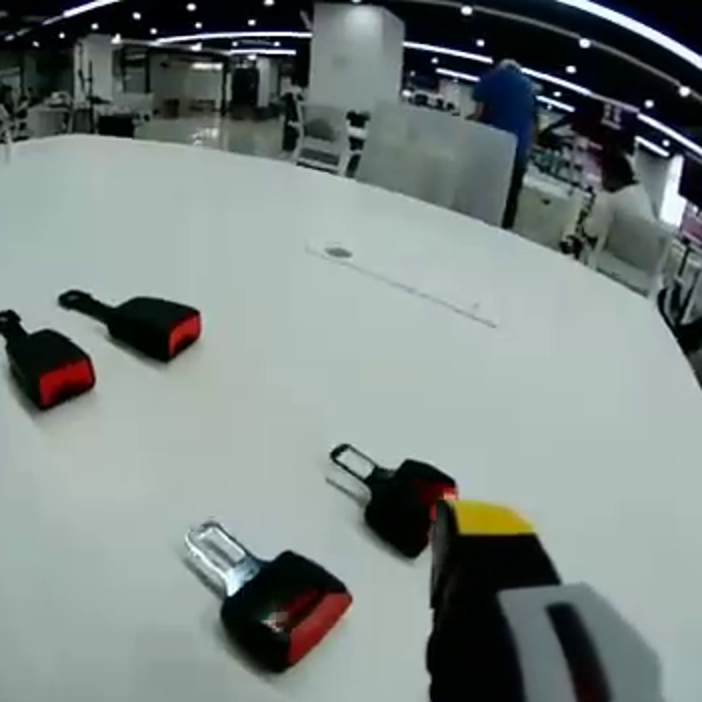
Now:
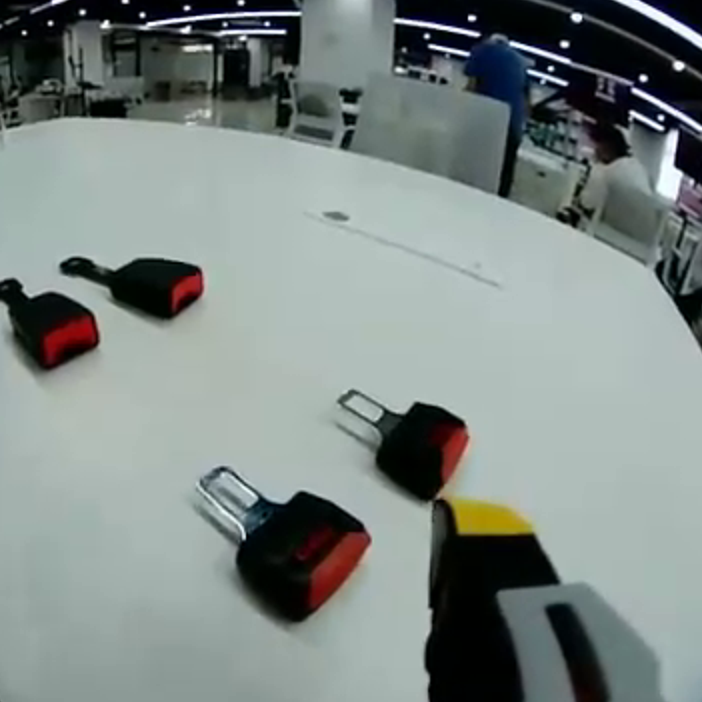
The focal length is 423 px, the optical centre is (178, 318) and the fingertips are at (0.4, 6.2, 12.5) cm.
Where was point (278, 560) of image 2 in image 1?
[262, 617]
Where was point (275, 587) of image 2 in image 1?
[257, 642]
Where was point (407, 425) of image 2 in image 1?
[396, 482]
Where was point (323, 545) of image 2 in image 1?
[305, 604]
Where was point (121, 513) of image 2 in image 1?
[111, 561]
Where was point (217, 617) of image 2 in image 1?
[200, 665]
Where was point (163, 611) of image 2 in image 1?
[148, 659]
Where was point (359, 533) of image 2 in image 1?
[340, 593]
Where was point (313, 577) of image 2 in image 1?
[292, 634]
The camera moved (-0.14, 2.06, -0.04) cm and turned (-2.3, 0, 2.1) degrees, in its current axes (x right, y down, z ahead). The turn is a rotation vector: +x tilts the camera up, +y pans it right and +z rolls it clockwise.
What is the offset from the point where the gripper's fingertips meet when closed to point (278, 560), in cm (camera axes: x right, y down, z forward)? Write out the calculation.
In image 1: (262, 617)
Lens distortion: too large to triangulate
Depth by eye ≈ 14.9 cm
Right of the camera ≈ 4.1 cm
Down from the camera ≈ 9.9 cm
From the fingertips = (right, down, depth) - fingertips = (4.1, 9.9, 14.9) - (0.4, 6.2, 12.5) = (3.7, 3.7, 2.4) cm
If I closed now, would that point be between the fingertips? no
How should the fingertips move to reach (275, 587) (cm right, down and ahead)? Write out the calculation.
In image 1: (257, 642)
Lens distortion: too large to triangulate
Depth by eye ≈ 14.7 cm
Right of the camera ≈ 4.0 cm
Down from the camera ≈ 11.2 cm
From the fingertips = (right, down, depth) - fingertips = (4.0, 11.2, 14.7) - (0.4, 6.2, 12.5) = (3.6, 5.0, 2.2) cm
If I closed now, would that point be between the fingertips? no
